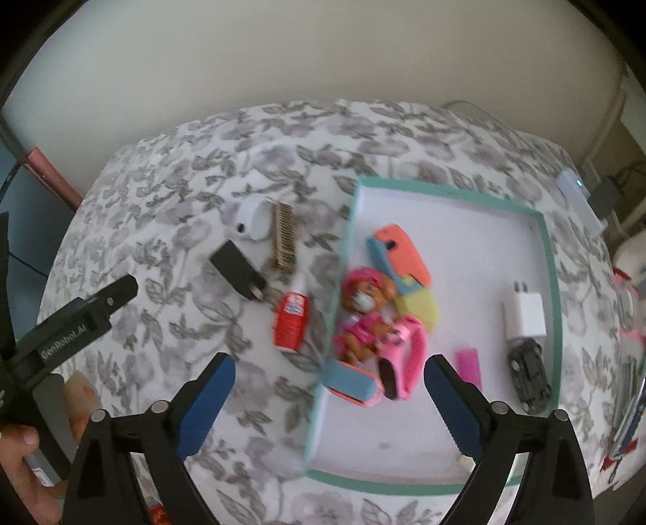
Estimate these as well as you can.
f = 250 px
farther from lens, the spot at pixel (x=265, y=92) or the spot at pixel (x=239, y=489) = spot at pixel (x=265, y=92)
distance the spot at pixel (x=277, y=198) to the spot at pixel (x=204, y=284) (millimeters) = 138
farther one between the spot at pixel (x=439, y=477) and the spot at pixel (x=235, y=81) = spot at pixel (x=235, y=81)
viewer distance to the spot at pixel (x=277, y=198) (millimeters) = 295
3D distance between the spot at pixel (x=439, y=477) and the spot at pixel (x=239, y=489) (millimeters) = 196
